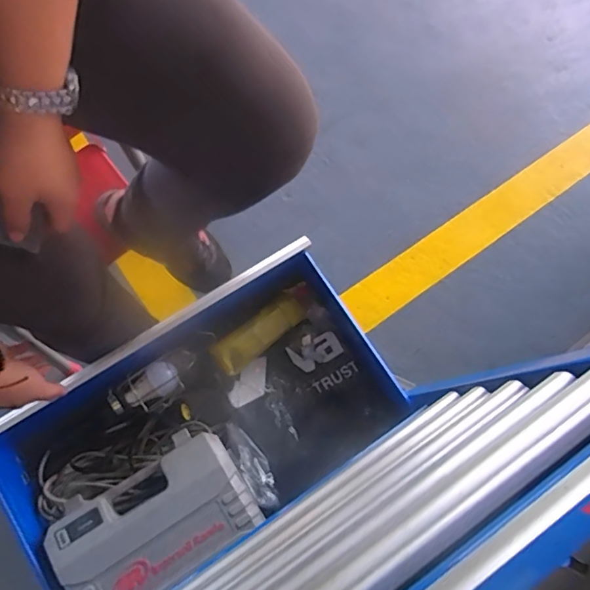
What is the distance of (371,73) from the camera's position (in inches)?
53.14

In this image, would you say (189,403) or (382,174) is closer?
(189,403)

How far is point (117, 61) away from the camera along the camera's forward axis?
1.521 feet

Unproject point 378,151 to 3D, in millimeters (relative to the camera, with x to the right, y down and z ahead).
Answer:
(217, -373, 1295)

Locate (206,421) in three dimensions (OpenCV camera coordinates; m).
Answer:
(-0.151, 0.216, 0.851)

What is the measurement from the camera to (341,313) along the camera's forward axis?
83.6cm

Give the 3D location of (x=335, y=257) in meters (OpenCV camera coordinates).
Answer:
(0.101, -0.093, 1.248)

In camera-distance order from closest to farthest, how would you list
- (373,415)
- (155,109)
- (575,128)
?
1. (155,109)
2. (373,415)
3. (575,128)

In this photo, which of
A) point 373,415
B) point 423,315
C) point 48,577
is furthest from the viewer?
point 423,315

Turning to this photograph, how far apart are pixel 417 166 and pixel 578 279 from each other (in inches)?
19.16

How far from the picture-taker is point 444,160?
129.1 cm

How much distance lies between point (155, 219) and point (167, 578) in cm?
52.1

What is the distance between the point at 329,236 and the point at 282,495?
667 mm

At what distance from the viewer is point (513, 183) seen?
51.31 inches

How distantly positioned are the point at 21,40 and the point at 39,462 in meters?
0.681

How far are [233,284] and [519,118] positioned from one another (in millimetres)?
1020

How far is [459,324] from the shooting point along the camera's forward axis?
1.202 metres

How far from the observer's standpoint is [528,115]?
136.8 centimetres

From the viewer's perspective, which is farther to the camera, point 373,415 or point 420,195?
point 420,195

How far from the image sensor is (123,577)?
0.697 m

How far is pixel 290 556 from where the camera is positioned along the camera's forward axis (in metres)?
0.485

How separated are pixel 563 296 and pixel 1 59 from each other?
122.8 centimetres

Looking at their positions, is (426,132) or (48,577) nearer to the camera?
(48,577)
